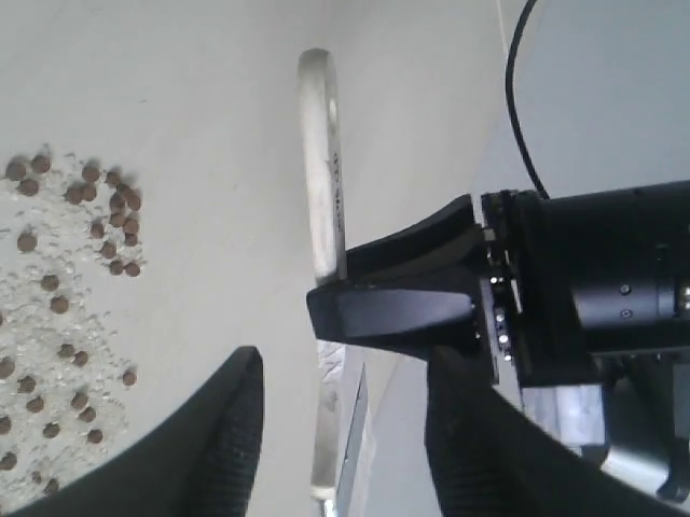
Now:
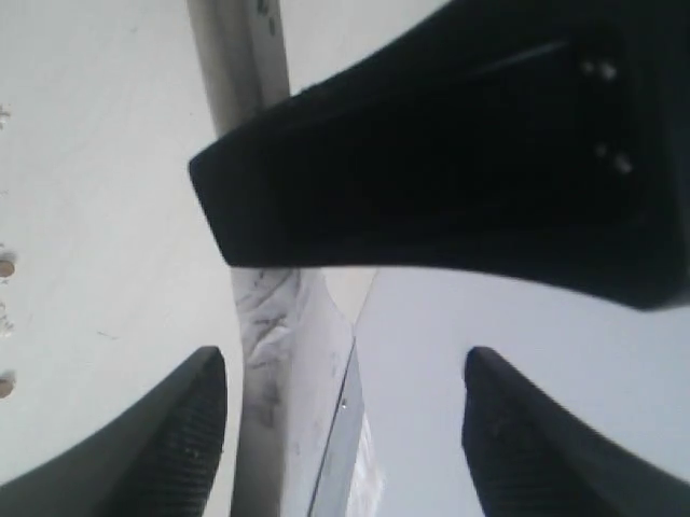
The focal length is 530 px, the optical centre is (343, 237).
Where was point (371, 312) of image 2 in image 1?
[391, 399]
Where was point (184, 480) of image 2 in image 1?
on the gripper
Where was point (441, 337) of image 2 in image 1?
hidden
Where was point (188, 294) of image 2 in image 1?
hidden
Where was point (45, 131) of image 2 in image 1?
[168, 272]
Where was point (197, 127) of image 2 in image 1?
[269, 254]
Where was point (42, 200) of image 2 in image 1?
[159, 324]
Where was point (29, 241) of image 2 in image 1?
[146, 357]
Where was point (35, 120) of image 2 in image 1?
[162, 264]
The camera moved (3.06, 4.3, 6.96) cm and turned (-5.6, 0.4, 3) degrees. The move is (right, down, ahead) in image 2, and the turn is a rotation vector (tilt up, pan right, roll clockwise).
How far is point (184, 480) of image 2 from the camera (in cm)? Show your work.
Match in image 1: it moves with the camera, so can't triangulate
Depth: about 9.2 cm
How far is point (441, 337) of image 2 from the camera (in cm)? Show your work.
Match in image 1: hidden, so can't triangulate
Depth: about 52.4 cm
